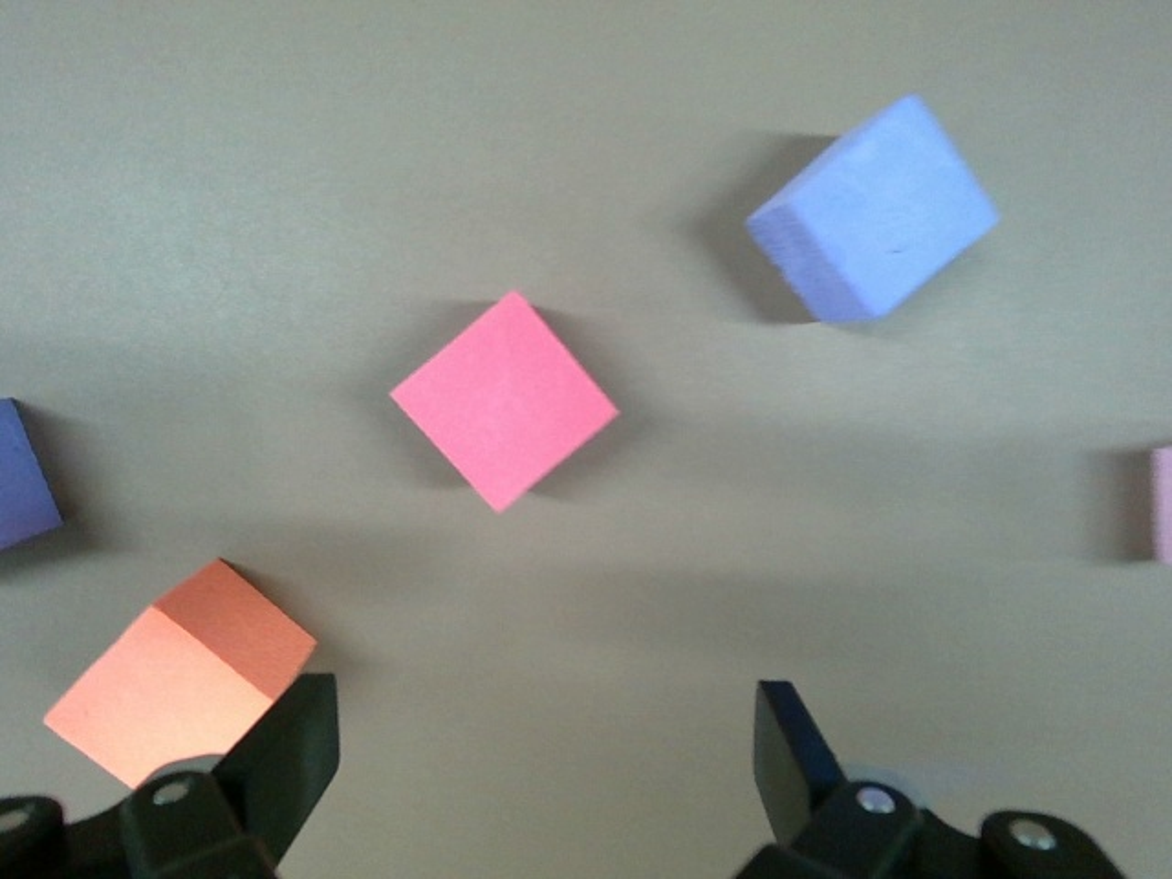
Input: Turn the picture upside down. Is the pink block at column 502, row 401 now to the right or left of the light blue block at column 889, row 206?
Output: Right.
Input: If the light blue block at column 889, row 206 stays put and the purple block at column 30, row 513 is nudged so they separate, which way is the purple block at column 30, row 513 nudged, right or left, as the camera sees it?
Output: Left.
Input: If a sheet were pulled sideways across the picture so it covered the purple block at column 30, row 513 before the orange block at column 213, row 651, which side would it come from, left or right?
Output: Left.
